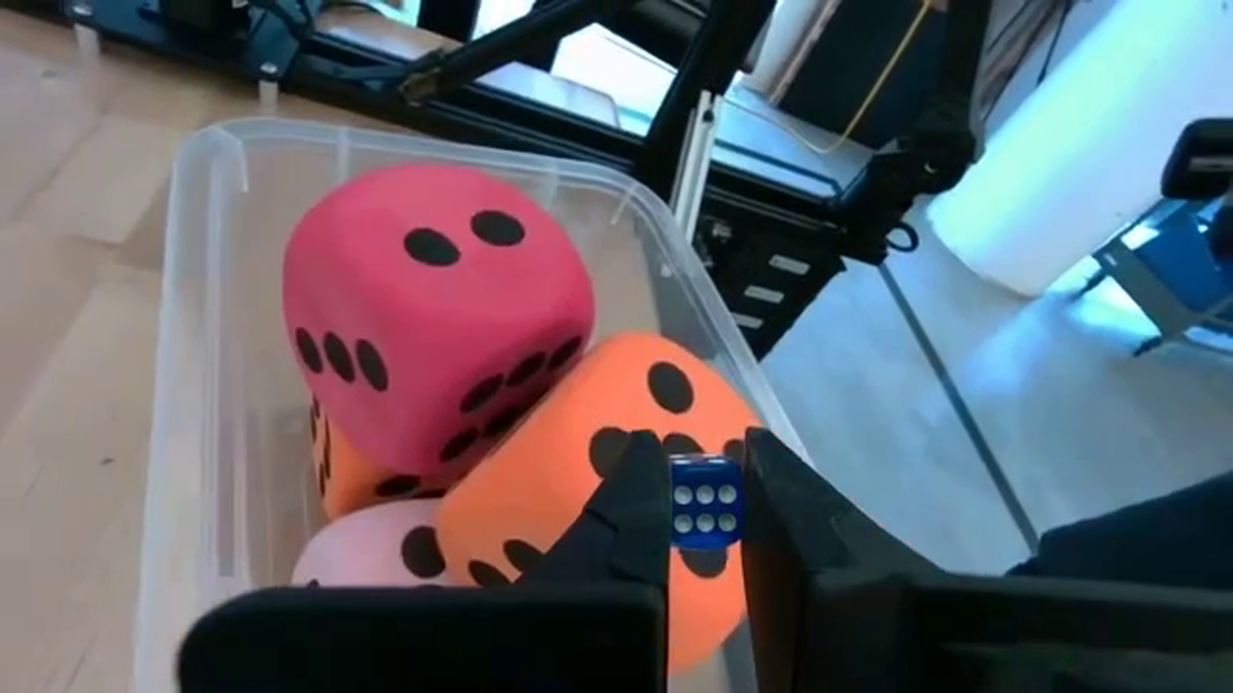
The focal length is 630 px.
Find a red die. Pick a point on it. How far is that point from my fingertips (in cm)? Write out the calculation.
Where the fingertips would meet: at (680, 463), depth ≈ 11.0 cm
Red die: at (438, 299), depth ≈ 18.0 cm
Ahead = object depth - fingertip depth = 18.0 - 11.0 = 7.0 cm
Right of the fingertips ≈ -6.3 cm
Down from the fingertips ≈ -3.5 cm
Distance = sqrt(ahead^2 + right^2 + down^2) = sqrt(7.0^2 + (-6.3)^2 + (-3.5)^2) = 10.0 cm
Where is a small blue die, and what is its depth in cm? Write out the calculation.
Pixel: (708, 501)
Edges: (705, 455), (709, 548)
Size in pixels = sqrt((709 - 705)^2 + (548 - 455)^2) = 93 px
Real size ≈ 1.4 cm
Distance from the camera = focal length * real size / size in pixels = 630 * 1.4 / 93 = 9.5 cm
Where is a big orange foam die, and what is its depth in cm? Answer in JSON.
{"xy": [640, 385], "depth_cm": 18.3}
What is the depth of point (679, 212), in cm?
52.1
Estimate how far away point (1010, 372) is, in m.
2.348
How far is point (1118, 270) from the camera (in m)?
2.862
